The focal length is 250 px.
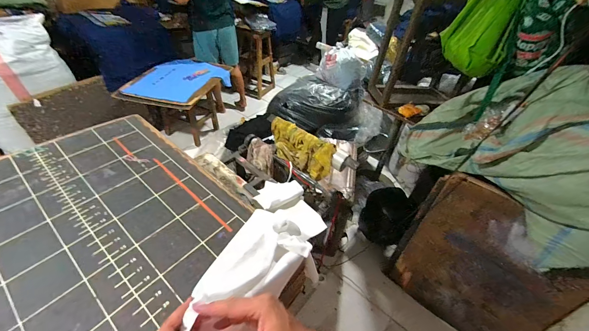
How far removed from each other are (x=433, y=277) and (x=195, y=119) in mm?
2085

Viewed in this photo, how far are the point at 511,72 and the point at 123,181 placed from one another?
51.76 inches

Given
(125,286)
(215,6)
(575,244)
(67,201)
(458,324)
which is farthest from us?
(215,6)

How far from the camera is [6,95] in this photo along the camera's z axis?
155.3 centimetres

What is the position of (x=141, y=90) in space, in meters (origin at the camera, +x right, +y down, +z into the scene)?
(-1.139, -0.561, 1.866)

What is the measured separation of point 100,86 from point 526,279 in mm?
2817

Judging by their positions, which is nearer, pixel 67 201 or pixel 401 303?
pixel 67 201

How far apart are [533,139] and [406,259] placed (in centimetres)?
90.3

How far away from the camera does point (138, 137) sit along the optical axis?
81.2cm

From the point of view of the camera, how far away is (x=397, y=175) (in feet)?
7.15

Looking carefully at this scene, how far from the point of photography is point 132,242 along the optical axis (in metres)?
0.56

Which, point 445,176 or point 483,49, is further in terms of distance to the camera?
point 445,176

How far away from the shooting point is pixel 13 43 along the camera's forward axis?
150.1 centimetres

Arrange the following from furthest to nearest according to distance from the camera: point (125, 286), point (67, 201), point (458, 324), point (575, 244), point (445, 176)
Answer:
1. point (458, 324)
2. point (445, 176)
3. point (575, 244)
4. point (67, 201)
5. point (125, 286)

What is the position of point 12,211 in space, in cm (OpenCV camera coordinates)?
(-65.2, 10.7, 58.0)

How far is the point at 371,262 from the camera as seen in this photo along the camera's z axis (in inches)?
61.40

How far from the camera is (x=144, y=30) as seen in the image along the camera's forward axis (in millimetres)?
2195

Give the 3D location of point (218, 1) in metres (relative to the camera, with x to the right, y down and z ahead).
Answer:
(-0.648, -1.395, 2.130)

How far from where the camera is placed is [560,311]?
3.412 ft

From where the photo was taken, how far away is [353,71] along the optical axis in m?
1.66

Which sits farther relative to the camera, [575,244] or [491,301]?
[491,301]

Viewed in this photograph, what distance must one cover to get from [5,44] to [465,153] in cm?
250.5

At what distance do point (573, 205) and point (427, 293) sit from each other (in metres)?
0.84
